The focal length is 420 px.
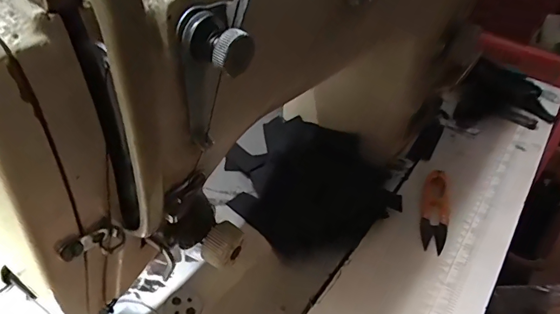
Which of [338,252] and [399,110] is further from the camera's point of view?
[399,110]

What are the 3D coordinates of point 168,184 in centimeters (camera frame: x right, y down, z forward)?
(-4.5, 1.1, 16.7)

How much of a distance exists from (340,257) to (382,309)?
0.175ft

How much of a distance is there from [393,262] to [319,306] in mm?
81

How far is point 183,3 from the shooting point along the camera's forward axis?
5.19 inches

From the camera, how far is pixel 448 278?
348 millimetres

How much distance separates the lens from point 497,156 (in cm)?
47.8

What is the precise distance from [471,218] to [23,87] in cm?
39.4

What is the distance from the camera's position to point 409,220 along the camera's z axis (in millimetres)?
383

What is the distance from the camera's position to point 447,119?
0.517 meters

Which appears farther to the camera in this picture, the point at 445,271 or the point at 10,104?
the point at 445,271

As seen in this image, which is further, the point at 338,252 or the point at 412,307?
the point at 338,252

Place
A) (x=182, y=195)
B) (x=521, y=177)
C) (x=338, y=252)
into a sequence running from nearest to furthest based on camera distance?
(x=182, y=195) < (x=338, y=252) < (x=521, y=177)

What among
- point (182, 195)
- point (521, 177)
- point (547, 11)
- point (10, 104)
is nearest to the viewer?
point (10, 104)

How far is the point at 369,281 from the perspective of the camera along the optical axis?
0.339 metres

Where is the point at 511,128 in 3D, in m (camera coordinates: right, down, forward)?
(0.289, -0.035, 0.520)

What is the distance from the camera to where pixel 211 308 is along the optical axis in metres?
0.304

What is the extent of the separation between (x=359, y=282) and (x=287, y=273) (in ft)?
0.191

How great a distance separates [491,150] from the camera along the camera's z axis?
0.486 m

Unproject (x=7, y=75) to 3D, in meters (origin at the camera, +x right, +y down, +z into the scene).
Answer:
(-0.068, -0.020, 0.104)

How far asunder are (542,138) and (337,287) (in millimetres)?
350

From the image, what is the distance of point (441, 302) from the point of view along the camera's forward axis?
0.329 meters

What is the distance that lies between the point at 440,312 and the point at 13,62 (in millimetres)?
324
